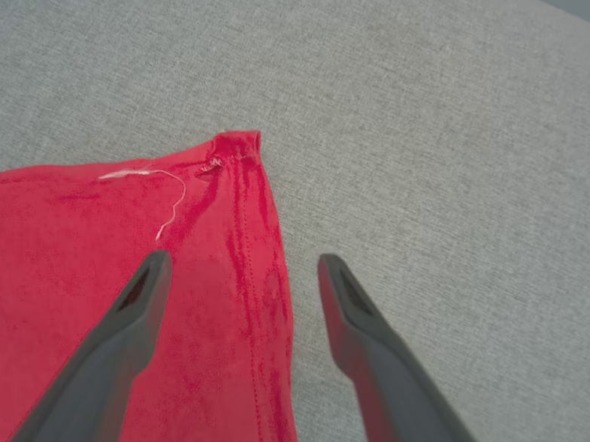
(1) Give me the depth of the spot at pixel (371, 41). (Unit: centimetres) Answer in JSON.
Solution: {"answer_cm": 21.4}
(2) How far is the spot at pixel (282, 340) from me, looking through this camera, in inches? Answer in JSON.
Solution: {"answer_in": 7.1}
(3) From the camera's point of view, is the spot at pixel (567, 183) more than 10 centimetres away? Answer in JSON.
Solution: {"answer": true}
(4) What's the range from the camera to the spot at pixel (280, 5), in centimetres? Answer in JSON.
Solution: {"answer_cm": 20.8}
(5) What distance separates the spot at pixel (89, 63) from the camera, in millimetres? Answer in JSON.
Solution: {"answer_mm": 183}
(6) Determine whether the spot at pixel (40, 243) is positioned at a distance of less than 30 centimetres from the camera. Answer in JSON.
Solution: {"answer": true}
